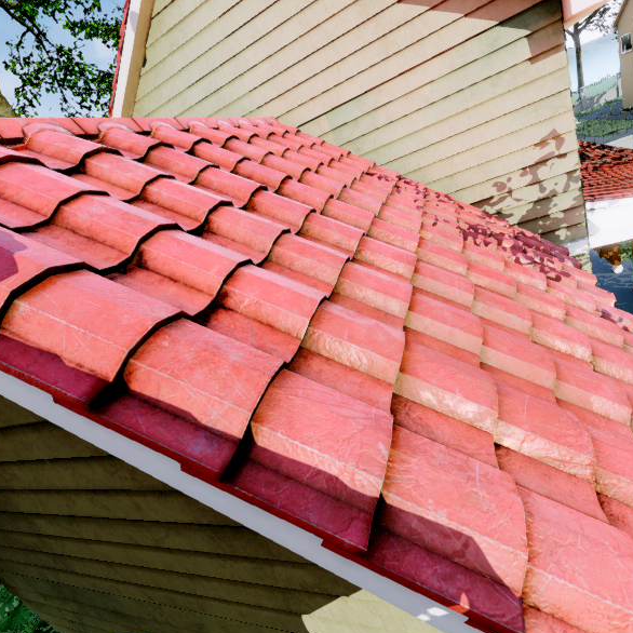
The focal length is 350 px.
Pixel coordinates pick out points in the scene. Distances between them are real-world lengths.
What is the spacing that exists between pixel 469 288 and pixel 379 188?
76.0 inches

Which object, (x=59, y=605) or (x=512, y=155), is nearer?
(x=59, y=605)

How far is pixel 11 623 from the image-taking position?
24.1 ft

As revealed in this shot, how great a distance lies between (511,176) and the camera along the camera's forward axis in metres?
4.86

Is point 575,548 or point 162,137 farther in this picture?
point 162,137

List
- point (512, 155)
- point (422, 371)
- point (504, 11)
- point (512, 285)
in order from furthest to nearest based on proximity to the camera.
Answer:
point (512, 155)
point (504, 11)
point (512, 285)
point (422, 371)

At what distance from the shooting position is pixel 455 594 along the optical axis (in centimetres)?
90

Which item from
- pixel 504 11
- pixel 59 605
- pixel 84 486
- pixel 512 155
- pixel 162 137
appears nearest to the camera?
pixel 84 486

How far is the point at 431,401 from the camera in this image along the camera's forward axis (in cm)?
143

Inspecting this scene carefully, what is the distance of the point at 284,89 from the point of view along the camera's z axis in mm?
5136

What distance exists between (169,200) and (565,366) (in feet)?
8.01

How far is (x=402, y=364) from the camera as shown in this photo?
1.49 metres

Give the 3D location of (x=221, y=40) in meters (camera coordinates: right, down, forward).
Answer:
(-1.41, -4.12, 5.08)

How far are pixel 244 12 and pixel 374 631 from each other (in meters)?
6.77

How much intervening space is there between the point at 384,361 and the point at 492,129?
4.72 meters

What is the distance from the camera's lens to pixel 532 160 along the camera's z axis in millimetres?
4696

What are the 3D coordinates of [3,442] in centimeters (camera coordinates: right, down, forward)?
(-182, 73, 203)

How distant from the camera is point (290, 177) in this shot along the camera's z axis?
3.06m

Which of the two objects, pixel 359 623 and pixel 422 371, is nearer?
pixel 422 371

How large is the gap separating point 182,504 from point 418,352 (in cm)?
139

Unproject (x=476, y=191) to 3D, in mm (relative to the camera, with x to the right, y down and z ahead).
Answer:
(2374, -1851, 5077)

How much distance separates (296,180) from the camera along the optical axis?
3.27 metres

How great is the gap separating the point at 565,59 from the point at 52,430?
6166 millimetres
